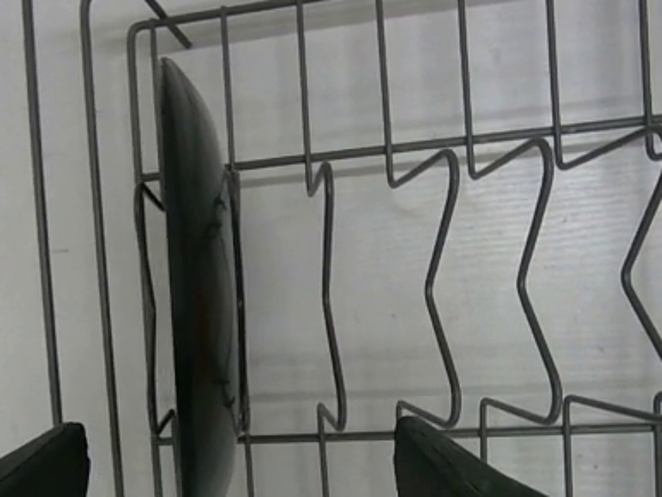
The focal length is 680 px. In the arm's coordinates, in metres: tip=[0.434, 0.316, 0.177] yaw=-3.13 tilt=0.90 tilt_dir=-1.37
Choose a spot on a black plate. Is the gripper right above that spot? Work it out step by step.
Black plate: at (196, 324)
Where the gripper would land: (331, 391)
Offset right in the image ≈ -0.014 m
Offset up in the image ≈ 0.025 m
Image right, in the arm's axes = (cos(yaw), sin(yaw)) = (cos(-3.13), sin(-3.13)) = (-1.000, -0.012)
Image up, in the arm's axes = (-sin(yaw), cos(yaw)) = (0.012, -1.000)
Move = offset right × image right + offset up × image up = -0.014 × (-1.000, -0.012) + 0.025 × (0.012, -1.000) = (0.014, -0.025) m
Target = tip + move = (0.434, 0.316) + (0.014, -0.025) = (0.448, 0.291) m
Distance to move = √(0.014² + (-0.025)²) = 0.029 m
Lined up (within 0.02 m)? 0.029 ≥ 0.02, so no
